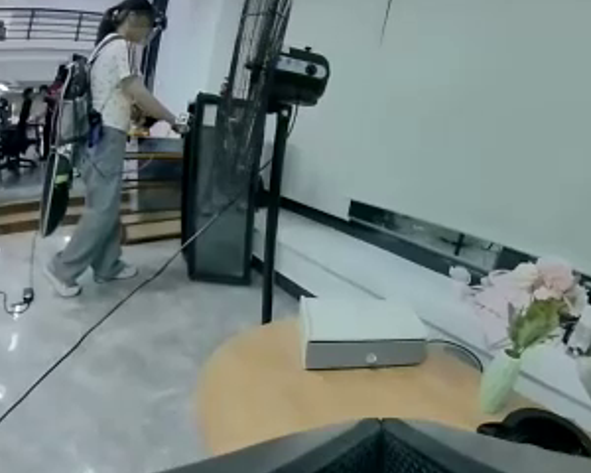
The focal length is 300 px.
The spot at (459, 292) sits 3.2 feet from the camera.
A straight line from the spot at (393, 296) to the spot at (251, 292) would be 3.0 feet long.
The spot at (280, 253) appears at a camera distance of 6.0 feet.
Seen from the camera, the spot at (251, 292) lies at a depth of 5.9 feet.
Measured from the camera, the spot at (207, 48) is 8.7 feet away.
